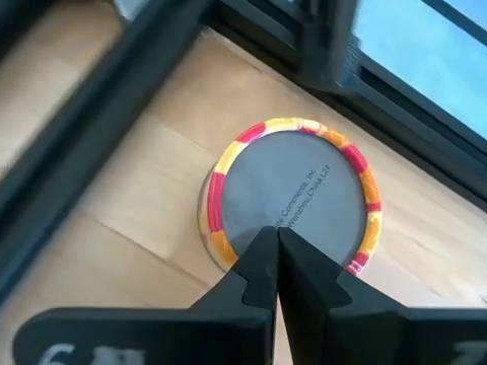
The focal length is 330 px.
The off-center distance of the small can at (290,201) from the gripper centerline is 9 millimeters to the right.
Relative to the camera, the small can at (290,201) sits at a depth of 127 millimeters.
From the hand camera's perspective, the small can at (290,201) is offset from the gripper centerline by 6 millimeters up.
